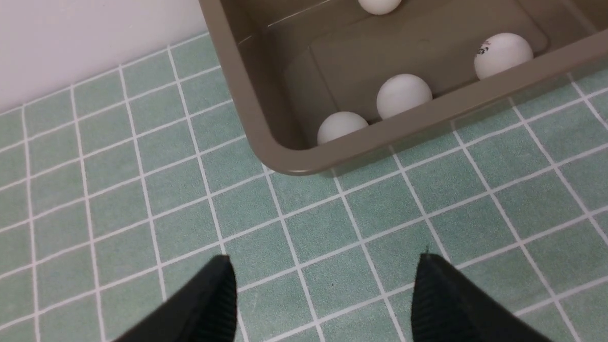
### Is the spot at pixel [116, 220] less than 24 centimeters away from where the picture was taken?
Nope

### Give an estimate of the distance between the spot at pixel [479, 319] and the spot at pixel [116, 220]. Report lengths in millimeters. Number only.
328

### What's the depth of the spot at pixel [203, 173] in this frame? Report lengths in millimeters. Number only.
364

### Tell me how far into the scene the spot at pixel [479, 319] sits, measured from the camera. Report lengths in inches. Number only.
3.3

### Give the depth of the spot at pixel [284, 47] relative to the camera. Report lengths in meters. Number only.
0.397

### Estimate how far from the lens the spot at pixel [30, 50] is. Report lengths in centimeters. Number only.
40.1

